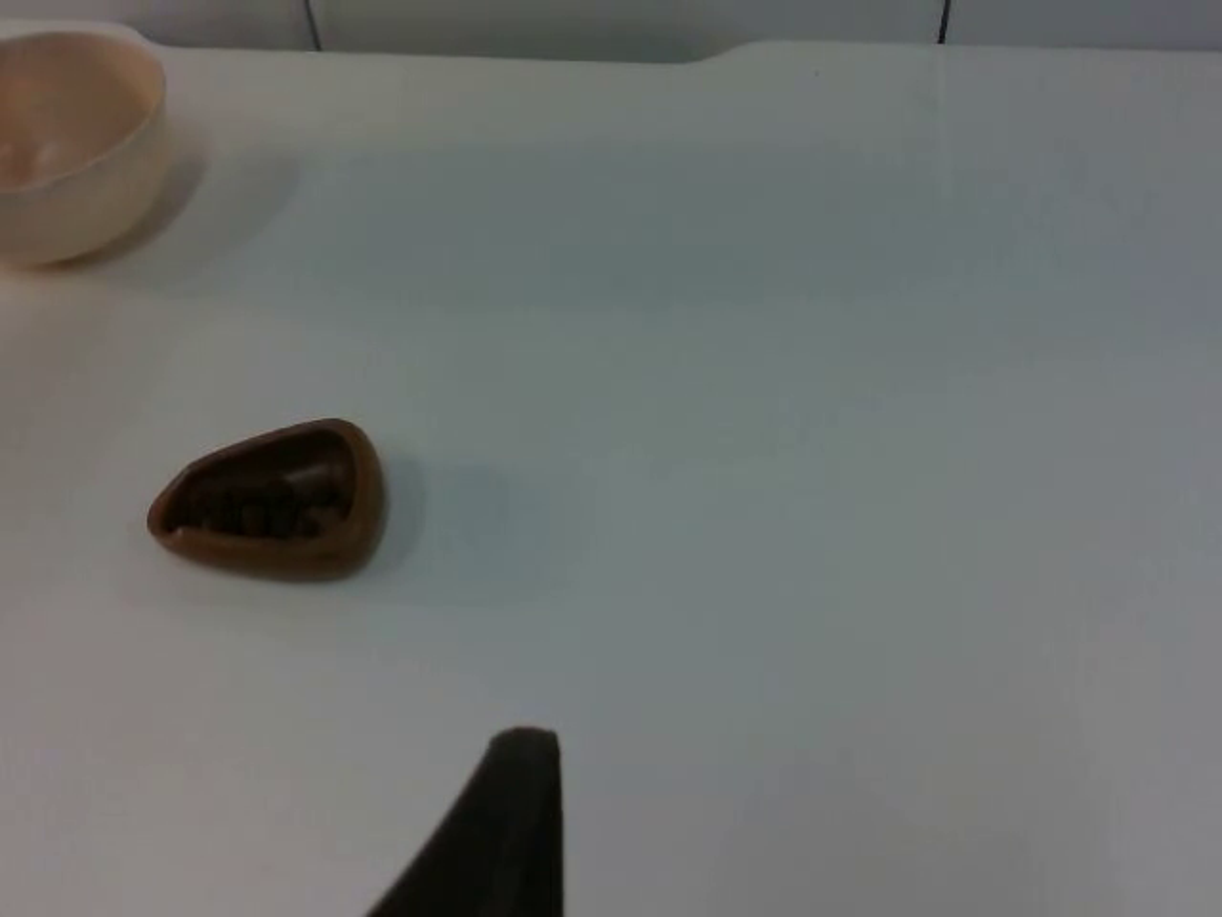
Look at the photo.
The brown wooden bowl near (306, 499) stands 2 cm high.
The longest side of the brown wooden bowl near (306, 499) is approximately 9 cm.
